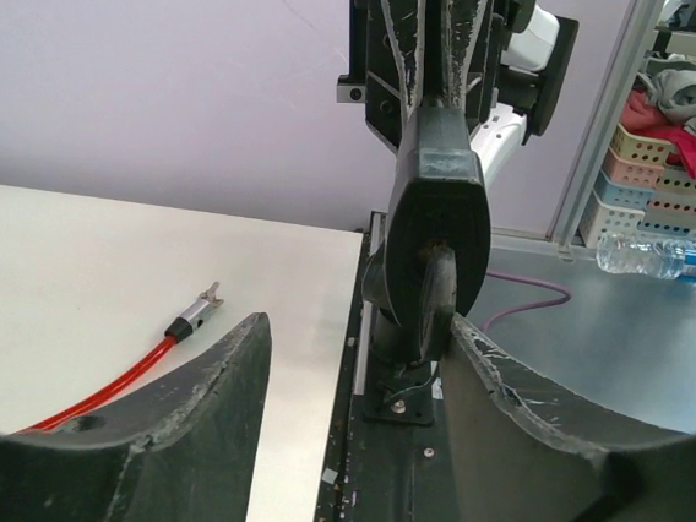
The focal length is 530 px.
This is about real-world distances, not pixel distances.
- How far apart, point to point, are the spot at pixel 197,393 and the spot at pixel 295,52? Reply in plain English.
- Straight line: 70.6 cm.
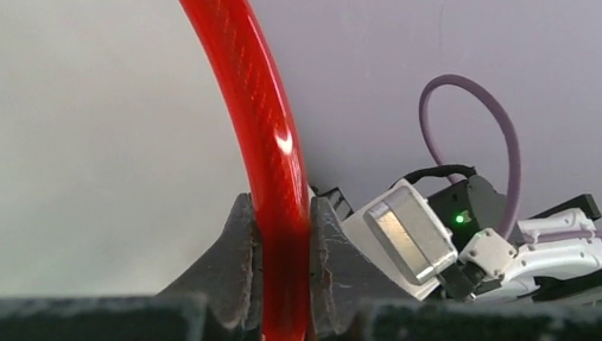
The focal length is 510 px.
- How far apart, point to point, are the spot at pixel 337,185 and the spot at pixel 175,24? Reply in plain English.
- Straight line: 36.7 cm.
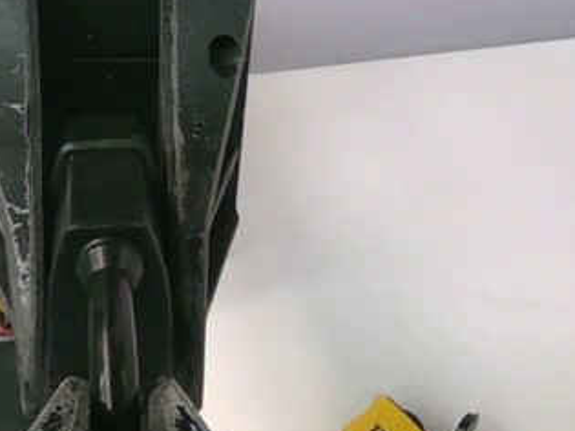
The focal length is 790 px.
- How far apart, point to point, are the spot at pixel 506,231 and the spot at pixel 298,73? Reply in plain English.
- Straight line: 25.1 cm.
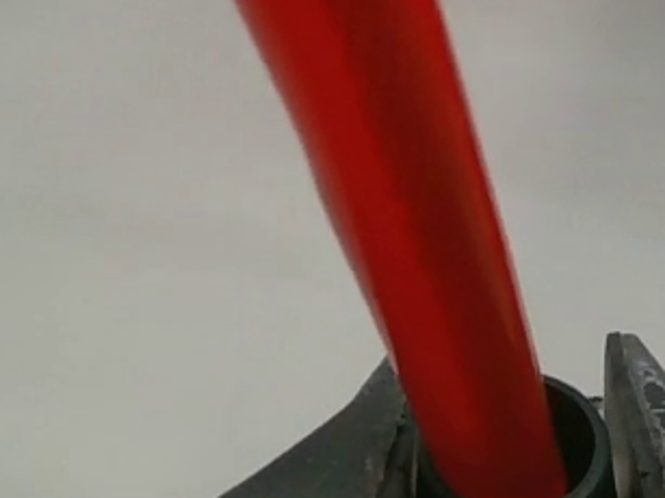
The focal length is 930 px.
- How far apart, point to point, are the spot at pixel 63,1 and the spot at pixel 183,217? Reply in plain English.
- Straight line: 26.7 cm.
